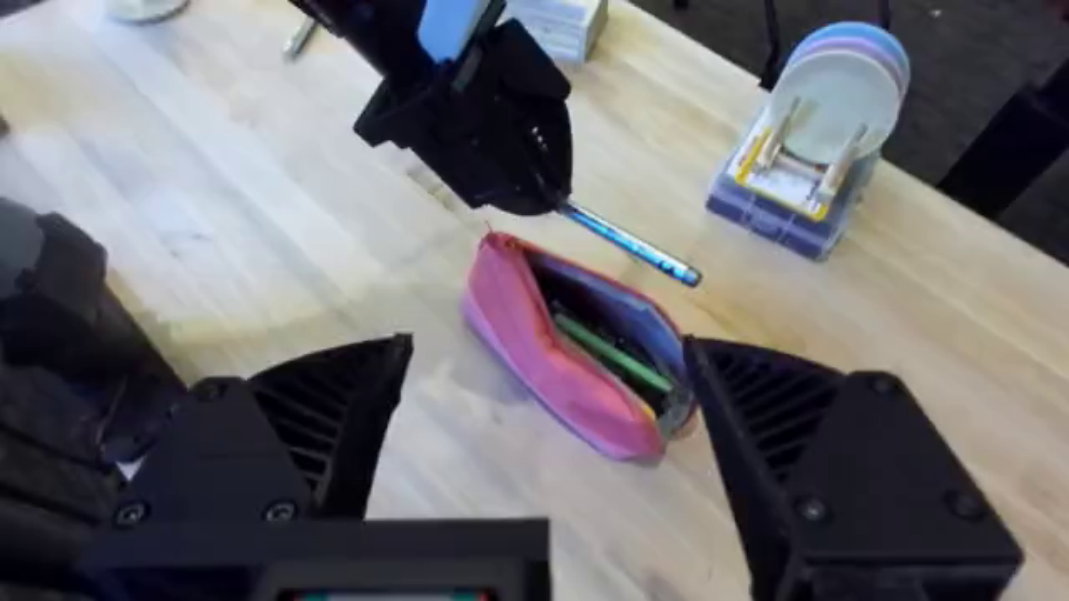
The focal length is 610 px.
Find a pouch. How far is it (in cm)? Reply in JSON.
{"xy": [625, 416], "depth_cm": 44.6}
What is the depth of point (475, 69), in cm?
28.7
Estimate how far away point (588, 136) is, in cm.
70.3
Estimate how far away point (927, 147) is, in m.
1.99
